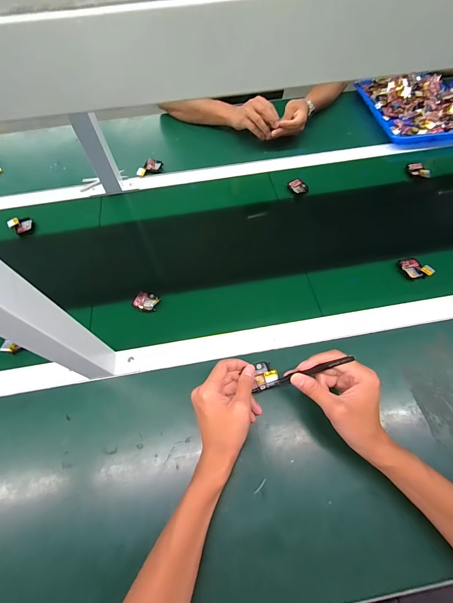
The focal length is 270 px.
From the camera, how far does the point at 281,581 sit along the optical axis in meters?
0.338

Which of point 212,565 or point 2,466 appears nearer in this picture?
point 212,565

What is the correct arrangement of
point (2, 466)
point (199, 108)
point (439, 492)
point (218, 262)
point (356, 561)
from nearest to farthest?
point (439, 492), point (356, 561), point (2, 466), point (199, 108), point (218, 262)

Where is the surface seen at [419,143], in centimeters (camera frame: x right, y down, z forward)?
(48.8, -40.3, 67.8)

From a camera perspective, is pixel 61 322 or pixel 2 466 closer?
pixel 61 322

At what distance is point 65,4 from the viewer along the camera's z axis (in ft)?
0.375

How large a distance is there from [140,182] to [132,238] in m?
0.197

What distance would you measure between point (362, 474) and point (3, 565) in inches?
18.05

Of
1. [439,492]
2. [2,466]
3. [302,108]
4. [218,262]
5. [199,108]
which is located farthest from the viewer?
[218,262]

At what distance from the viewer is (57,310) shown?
12.11 inches

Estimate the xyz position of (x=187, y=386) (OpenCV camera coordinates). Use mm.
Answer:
(-61, 131, 431)

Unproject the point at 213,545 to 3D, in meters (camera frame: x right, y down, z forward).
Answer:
(-0.016, 0.294, 0.344)

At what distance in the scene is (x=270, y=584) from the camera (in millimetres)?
336

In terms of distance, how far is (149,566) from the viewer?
304mm

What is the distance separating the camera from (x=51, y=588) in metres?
0.333

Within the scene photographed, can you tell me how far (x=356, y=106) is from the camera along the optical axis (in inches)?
30.94

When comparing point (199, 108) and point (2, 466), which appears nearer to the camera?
point (2, 466)

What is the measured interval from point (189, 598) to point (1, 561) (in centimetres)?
23.4

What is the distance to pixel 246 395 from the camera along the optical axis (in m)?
0.365

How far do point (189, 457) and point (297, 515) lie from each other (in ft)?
0.511

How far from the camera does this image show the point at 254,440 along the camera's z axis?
0.394 metres

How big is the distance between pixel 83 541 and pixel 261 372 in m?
0.305

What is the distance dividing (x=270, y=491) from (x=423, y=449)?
21.4cm
